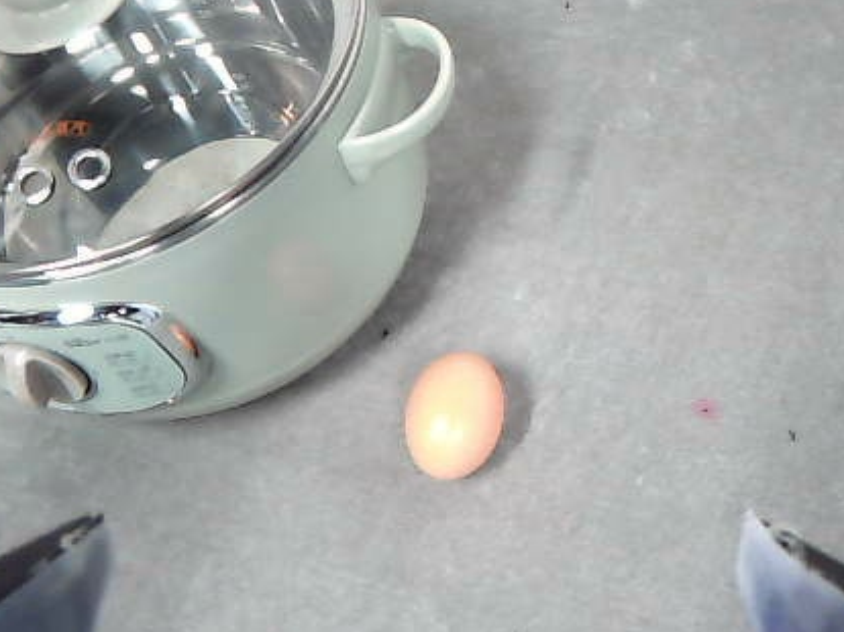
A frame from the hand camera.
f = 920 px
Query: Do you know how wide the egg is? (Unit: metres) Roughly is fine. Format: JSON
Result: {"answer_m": 0.04}
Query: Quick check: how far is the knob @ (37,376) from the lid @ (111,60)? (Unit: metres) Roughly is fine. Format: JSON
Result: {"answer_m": 0.18}
